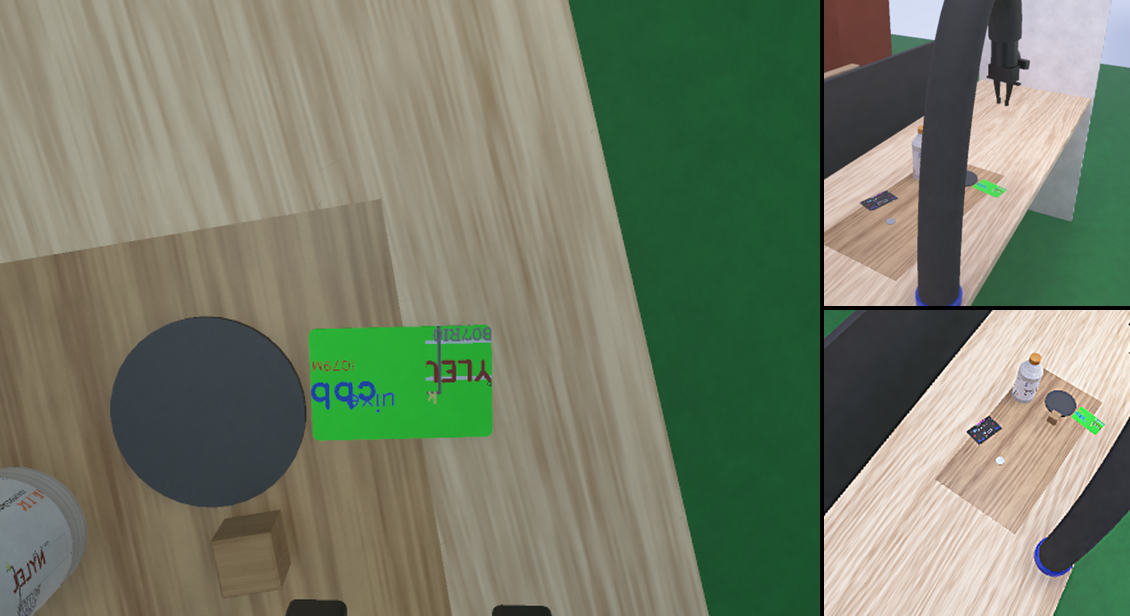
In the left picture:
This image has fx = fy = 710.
From the coaster at (207,411), how far is the spot at (441,393), in inches? Roughly is fine. Answer in JSON. Answer: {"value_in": 4}
If you measured straight from the spot at (723,503) to the cube at (251,555) with a ruler, what would you get, in inches? Roughly is fine. Answer in JSON. Answer: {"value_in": 37}
Where along the depth axis is the cube at (251,555), counting from the camera, in inches? Roughly is fine. Answer in JSON. Answer: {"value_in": 13}
Identify whichever of the coaster at (207,411) and the spot at (723,503) lies farther from the camera. Answer in JSON. Answer: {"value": "spot at (723,503)"}
I need to know: is the spot at (27,556) over 20 inches from the camera? Answer in JSON. Answer: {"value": false}
Estimate depth: the card at (402,382). Give it in inches. Roughly is fine. Answer in JSON. Answer: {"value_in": 13}
